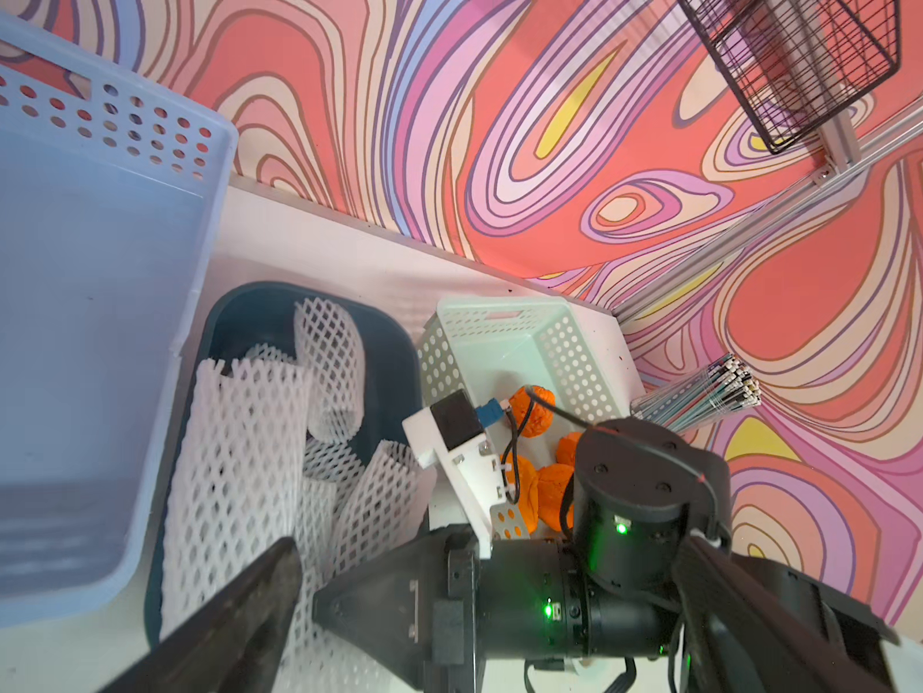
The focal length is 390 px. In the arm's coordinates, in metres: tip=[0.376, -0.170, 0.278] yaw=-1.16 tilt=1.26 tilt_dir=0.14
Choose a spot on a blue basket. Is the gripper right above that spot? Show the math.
Blue basket: at (80, 171)
Where the gripper would land: (236, 639)
Error right in the picture ≈ -0.225 m
Error up in the picture ≈ 0.282 m
Picture right, in the arm's axes = (cos(yaw), sin(yaw)) = (cos(-1.16), sin(-1.16)) = (0.399, -0.917)
Picture up, in the arm's axes = (-sin(yaw), cos(yaw)) = (0.917, 0.399)
Move = error right × picture right + error up × picture up = -0.225 × (0.399, -0.917) + 0.282 × (0.917, 0.399) = (0.169, 0.319) m
Target = tip + move = (0.376, -0.170) + (0.169, 0.319) = (0.545, 0.149) m
Length of the move = √(0.169² + 0.319²) = 0.361 m
Lined up (within 0.02 m)? 0.361 ≥ 0.02, so no
